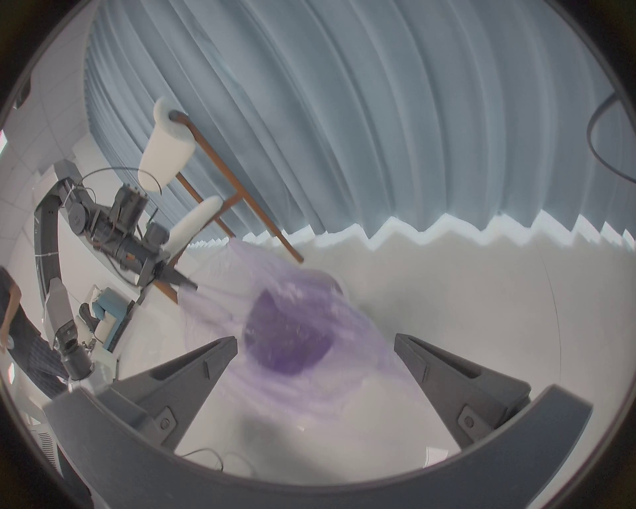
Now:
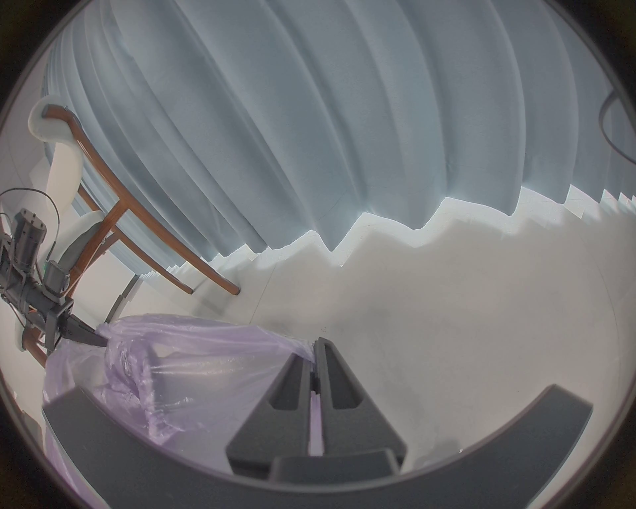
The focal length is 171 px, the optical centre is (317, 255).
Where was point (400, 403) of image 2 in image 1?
[398, 317]
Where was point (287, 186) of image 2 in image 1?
[346, 195]
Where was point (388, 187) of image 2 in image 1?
[407, 206]
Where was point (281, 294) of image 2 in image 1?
[335, 262]
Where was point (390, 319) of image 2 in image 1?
[398, 278]
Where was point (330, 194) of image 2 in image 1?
[373, 205]
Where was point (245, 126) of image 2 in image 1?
[325, 155]
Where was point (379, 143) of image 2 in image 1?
[404, 183]
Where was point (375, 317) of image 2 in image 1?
[390, 276]
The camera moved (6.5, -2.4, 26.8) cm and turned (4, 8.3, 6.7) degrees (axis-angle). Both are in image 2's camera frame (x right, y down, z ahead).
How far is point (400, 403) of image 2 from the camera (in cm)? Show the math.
Match in image 1: (398, 317)
Lens distortion: too large to triangulate
Depth by eye ≈ 16.9 cm
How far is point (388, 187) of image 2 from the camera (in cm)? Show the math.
Match in image 1: (407, 206)
Lens distortion: too large to triangulate
Depth by eye ≈ 30.8 cm
